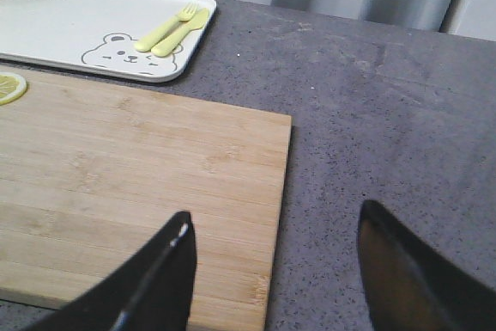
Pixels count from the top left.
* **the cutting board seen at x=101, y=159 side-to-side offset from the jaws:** Left by 154 mm.
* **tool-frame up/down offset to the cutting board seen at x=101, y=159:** Down by 91 mm.
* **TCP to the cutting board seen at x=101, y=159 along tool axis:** 238 mm.
